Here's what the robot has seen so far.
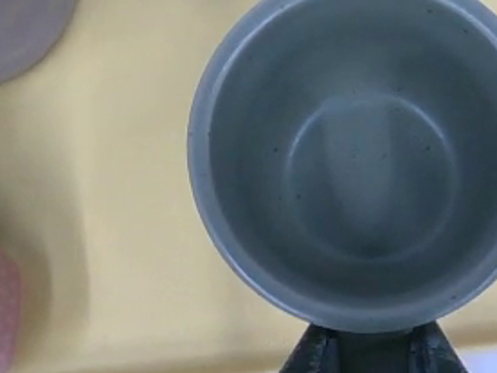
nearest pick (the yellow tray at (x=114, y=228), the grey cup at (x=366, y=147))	grey cup
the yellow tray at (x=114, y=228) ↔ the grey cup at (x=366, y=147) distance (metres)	0.133
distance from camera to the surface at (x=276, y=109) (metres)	0.148
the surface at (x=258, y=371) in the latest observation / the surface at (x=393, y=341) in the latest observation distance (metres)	0.121
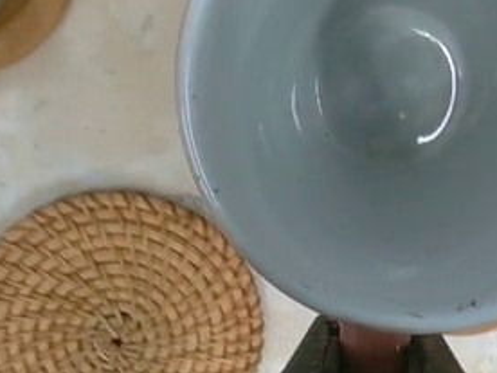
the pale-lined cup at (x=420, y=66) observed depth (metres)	0.126
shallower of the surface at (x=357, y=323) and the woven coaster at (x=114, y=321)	surface at (x=357, y=323)
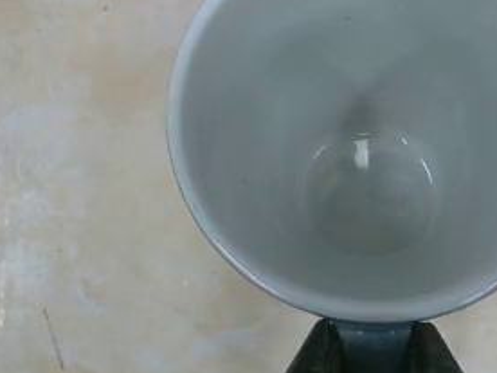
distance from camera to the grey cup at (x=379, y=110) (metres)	0.154
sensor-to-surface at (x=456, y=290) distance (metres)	0.108
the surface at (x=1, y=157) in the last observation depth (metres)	0.235
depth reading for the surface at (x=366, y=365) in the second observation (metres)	0.123
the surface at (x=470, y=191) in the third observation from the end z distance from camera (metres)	0.139
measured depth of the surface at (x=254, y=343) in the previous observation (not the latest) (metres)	0.270
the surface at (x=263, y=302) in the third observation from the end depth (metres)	0.251
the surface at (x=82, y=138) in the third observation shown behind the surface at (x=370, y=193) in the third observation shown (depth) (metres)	0.069
